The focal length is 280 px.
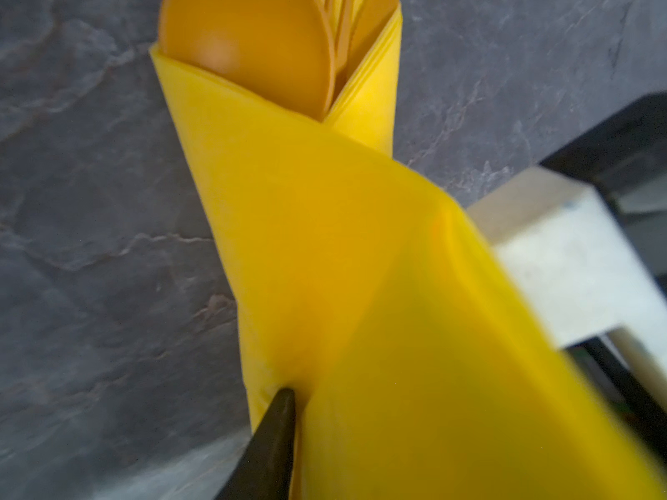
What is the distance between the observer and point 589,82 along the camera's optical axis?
151 mm

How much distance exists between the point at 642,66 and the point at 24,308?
304 mm

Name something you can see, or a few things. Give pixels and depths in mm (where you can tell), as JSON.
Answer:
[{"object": "napkin", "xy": [309, 217]}, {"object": "utensils", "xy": [346, 26], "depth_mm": 82}, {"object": "spoon", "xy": [250, 48]}]

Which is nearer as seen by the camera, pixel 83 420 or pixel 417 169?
pixel 83 420

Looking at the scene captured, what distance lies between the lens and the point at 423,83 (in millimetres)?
107

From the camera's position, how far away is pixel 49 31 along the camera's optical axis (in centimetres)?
6.1

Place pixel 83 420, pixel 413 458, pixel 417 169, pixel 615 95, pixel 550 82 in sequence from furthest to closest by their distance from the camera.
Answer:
pixel 615 95 > pixel 550 82 > pixel 417 169 > pixel 83 420 > pixel 413 458

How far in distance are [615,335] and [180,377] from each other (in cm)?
11.3

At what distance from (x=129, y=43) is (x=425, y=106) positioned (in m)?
0.096

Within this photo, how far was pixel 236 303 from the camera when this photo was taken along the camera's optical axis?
0.093 m

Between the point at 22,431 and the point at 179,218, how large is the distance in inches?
2.68

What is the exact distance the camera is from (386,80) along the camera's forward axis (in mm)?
94

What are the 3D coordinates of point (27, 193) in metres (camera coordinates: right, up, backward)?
(-0.074, 0.013, -0.065)

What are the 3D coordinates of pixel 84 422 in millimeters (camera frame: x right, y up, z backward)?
(-73, -47, -81)

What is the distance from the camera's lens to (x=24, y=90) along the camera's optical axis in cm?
6.1

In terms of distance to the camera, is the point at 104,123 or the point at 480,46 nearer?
the point at 104,123

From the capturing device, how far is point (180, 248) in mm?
82

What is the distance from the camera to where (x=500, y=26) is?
117 mm
